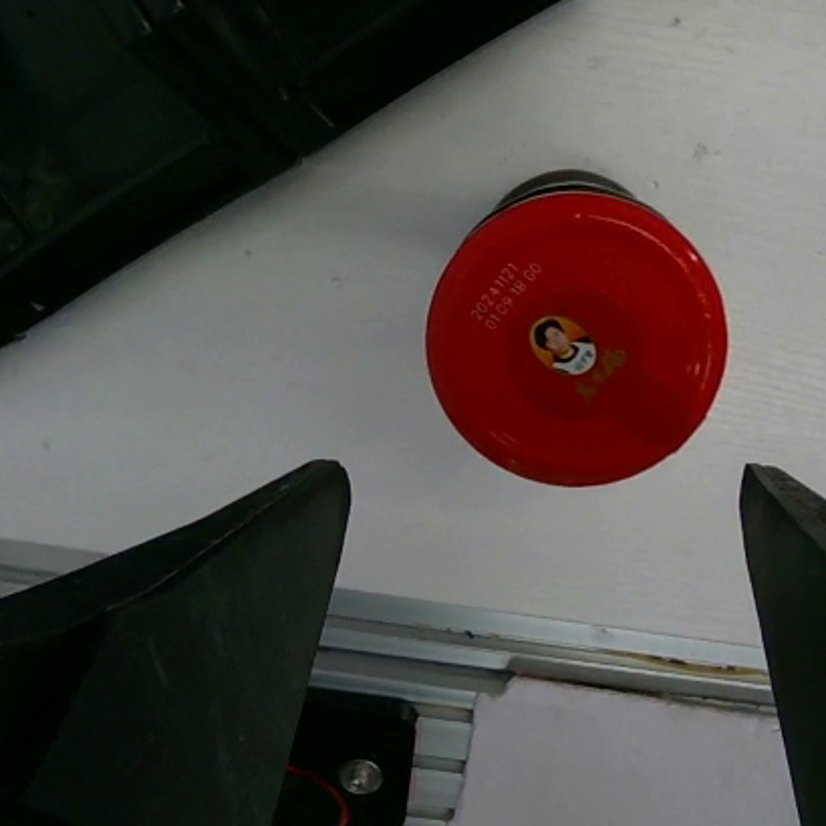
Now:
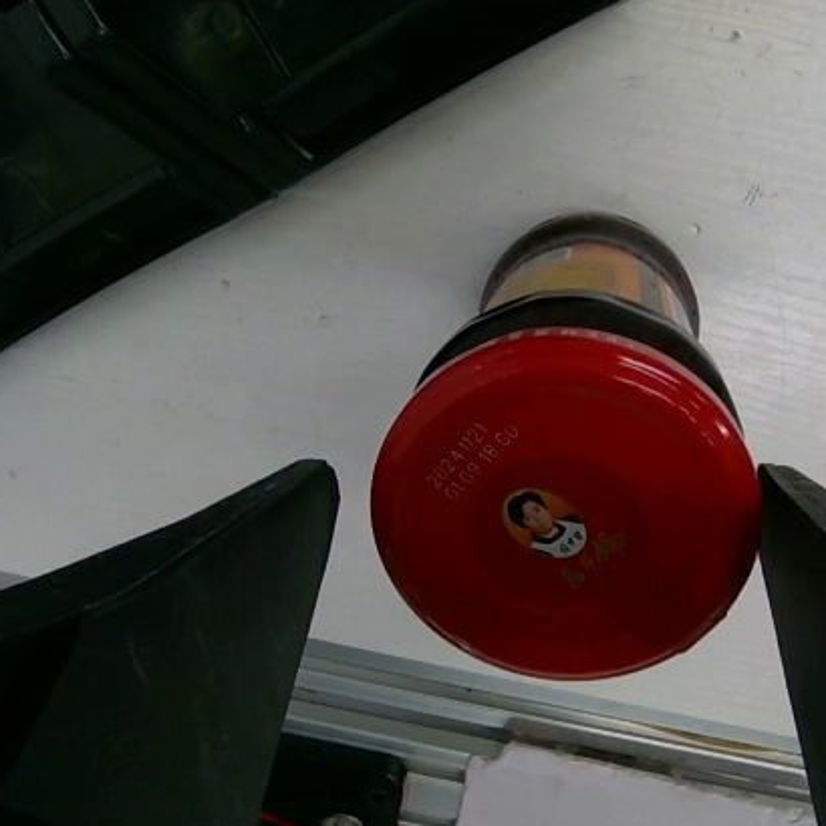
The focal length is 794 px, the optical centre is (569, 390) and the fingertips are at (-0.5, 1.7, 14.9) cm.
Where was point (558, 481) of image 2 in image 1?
[572, 309]
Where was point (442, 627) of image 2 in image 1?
[481, 443]
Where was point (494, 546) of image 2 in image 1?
[524, 369]
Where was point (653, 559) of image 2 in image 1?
[646, 371]
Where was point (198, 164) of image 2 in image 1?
[240, 130]
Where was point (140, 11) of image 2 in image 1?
out of view
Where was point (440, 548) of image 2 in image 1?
[480, 375]
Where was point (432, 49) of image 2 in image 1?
[432, 30]
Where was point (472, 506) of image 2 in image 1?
[506, 335]
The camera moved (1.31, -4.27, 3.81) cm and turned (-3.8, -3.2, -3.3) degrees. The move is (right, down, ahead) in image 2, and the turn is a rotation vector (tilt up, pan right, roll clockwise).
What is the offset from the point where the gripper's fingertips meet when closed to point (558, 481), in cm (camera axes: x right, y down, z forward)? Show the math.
Match in image 1: (572, 309)
Lens distortion: small
Corrected for the turn = (572, 309) rotated by (3.8, 3.2, 3.3) degrees = (623, 257)
Shift in y = 257 - 481 = -224 px
Pixels from centre = 257 - 390 = -133 px
Depth = (focal length * move down - pixels from centre * move ahead) / shift = (794 * (-4.27) - (-133) * 3.81) / (-224) = (-3390.38 - (-506.73)) / (-224) = -2883.65 / (-224) = 12.9 cm
Right of the camera = (x - centre x) * depth / focal length = (558 - 569) * 12.9 / 794 = -0.2 cm
Down from the camera = (y - centre y) * depth / focal length = (481 - 390) * 12.9 / 794 = 1.5 cm
Offset = (right, down, depth) - fingertips = (-0.2, 1.5, 12.9) - (-0.5, 1.7, 14.9) = (0.3, -0.2, -2.0) cm
Would closing now pinch that exact spot? maybe
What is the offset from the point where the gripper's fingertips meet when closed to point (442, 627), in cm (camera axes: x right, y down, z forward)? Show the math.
Match in image 1: (481, 443)
Lens distortion: small
Corrected for the turn = (481, 443) rotated by (3.8, 3.2, 3.3) degrees = (524, 386)
Shift in y = 386 - 627 = -241 px
Pixels from centre = 386 - 390 = -4 px
Depth = (focal length * move down - pixels from centre * move ahead) / shift = (794 * (-4.27) - (-4) * 3.81) / (-241) = (-3390.38 - (-15.24)) / (-241) = -3375.14 / (-241) = 14.0 cm
Right of the camera = (x - centre x) * depth / focal length = (442 - 569) * 14.0 / 794 = -2.2 cm
Down from the camera = (y - centre y) * depth / focal length = (627 - 390) * 14.0 / 794 = 4.2 cm
Offset = (right, down, depth) - fingertips = (-2.2, 4.2, 14.0) - (-0.5, 1.7, 14.9) = (-1.7, 2.5, -0.9) cm
Would closing now pinch that exact spot? maybe
